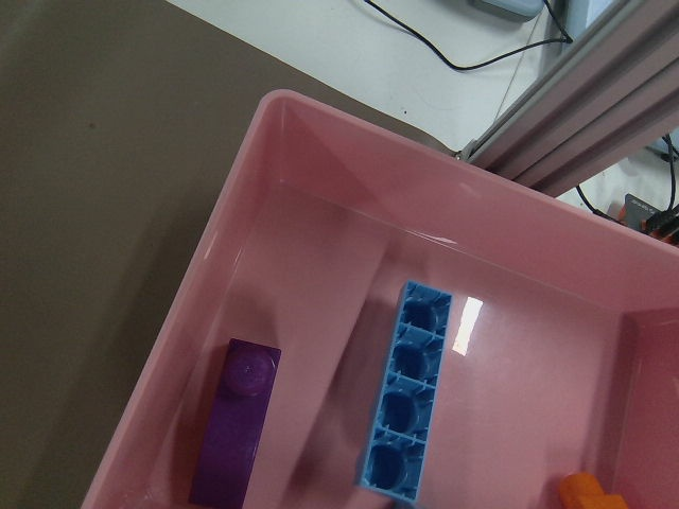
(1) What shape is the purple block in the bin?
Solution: It is a long rectangular block with a round stud on top near one end.
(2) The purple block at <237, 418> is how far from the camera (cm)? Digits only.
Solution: 27.7
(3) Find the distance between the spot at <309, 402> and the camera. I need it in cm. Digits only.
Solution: 32.3
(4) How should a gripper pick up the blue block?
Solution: Grip it across its two long sides
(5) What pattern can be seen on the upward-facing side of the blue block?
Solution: A row of four round hollows
